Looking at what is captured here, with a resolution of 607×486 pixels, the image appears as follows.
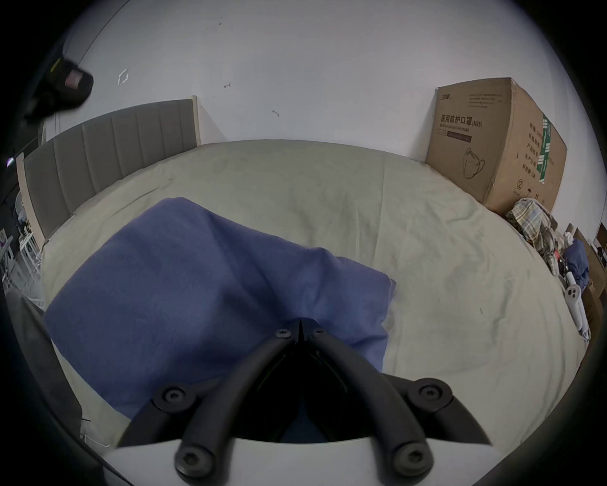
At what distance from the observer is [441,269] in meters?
0.163

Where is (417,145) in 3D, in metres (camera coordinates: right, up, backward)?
(0.673, 0.578, -0.823)

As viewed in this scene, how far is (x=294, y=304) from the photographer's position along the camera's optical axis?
121 mm

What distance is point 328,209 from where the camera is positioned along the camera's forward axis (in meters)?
0.249

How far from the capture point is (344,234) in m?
0.204

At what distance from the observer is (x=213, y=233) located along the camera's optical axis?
0.132 m

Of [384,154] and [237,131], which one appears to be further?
[237,131]

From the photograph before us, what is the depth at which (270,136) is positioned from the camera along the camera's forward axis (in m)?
0.971

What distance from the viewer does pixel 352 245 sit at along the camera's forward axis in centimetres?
18.9

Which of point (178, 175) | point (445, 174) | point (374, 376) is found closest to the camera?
point (374, 376)

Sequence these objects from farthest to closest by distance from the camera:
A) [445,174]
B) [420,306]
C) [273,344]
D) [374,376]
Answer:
[445,174], [420,306], [273,344], [374,376]

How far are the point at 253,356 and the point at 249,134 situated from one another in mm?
1218

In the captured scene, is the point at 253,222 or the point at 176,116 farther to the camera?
the point at 176,116

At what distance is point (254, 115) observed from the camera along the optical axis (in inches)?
35.31

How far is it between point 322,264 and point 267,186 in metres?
0.231

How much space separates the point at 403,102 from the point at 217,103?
3.752ft

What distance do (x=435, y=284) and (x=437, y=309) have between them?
0.031m

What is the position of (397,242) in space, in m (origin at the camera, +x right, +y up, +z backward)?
(0.112, 0.001, -0.196)

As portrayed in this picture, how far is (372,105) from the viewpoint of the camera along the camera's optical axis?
751mm

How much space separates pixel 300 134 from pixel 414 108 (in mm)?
698

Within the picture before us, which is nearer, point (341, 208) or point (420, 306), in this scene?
point (420, 306)

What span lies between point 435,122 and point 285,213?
109.4 cm

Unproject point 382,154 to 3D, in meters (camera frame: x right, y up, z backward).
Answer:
(0.382, 0.428, -0.748)
